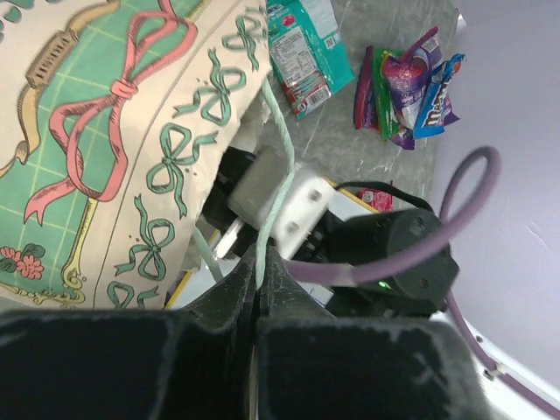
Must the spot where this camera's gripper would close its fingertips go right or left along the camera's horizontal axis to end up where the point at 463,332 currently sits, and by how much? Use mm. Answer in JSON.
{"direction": "right", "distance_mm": 150}

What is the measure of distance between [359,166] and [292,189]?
470 millimetres

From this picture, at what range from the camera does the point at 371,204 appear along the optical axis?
620 mm

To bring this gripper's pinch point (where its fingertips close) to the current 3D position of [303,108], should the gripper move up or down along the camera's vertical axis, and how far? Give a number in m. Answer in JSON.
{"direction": "up", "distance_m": 0.163}

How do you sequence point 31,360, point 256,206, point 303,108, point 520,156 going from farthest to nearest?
point 520,156 → point 303,108 → point 256,206 → point 31,360

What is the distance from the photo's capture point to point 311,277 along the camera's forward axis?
16.2cm

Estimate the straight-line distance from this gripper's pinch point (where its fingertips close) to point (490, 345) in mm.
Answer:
236

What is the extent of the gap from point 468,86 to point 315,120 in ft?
1.615

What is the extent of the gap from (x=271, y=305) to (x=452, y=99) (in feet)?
2.929

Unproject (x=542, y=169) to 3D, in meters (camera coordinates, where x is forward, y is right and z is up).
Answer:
(0.670, 0.520, 0.085)

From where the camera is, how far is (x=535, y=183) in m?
0.677

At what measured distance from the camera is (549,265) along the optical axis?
0.651 m

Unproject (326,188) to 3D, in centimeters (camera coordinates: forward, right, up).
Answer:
(17.6, 2.4, 1.2)

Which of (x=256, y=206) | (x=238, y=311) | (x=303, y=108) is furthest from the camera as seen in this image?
(x=303, y=108)

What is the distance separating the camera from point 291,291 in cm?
9.4

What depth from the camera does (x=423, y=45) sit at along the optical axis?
50.7 centimetres

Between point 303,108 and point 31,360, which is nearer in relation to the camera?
point 31,360

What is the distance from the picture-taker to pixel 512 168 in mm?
710

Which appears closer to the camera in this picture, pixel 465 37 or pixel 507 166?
pixel 507 166

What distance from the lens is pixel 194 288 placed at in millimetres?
391

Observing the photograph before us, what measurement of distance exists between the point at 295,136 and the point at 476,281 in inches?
21.62

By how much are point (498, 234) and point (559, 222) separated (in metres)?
0.107

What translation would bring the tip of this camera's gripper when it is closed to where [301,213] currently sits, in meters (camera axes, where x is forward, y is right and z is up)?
(0.023, 0.010, 0.018)

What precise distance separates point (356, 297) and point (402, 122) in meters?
0.355

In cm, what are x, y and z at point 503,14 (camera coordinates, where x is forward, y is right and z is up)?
(74.0, 49.0, 43.2)

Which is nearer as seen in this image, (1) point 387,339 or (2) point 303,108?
(1) point 387,339

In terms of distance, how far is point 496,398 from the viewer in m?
0.260
